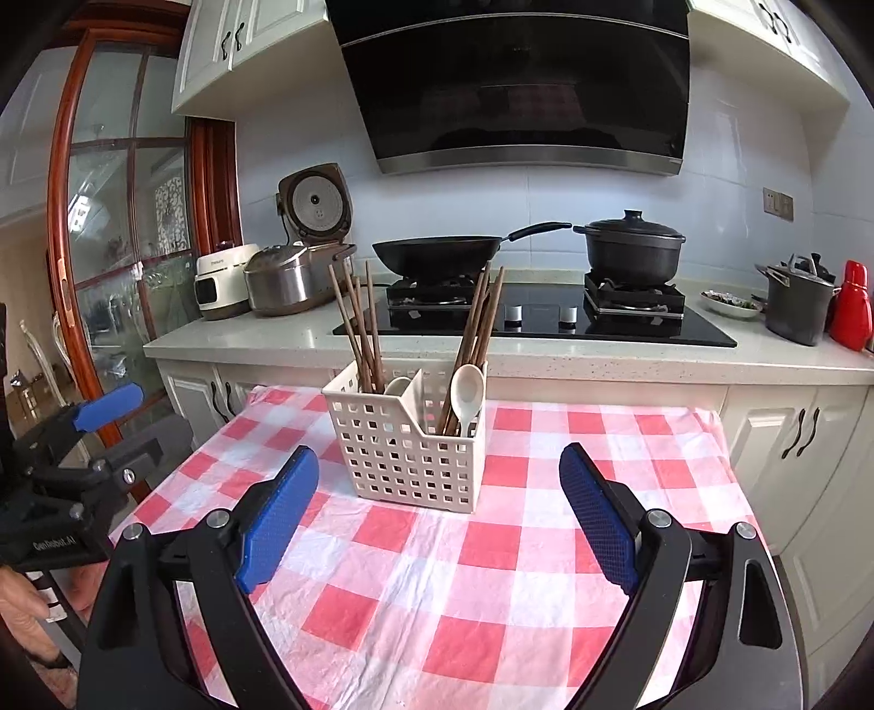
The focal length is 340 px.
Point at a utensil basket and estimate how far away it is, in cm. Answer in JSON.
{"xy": [396, 459], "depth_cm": 32.7}
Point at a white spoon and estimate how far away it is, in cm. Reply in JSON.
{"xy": [468, 383], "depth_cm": 32.9}
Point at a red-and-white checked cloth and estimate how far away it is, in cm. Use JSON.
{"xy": [387, 605], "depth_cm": 24.1}
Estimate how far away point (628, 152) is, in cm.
69.4
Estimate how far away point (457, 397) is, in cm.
33.4
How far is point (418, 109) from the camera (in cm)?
72.4
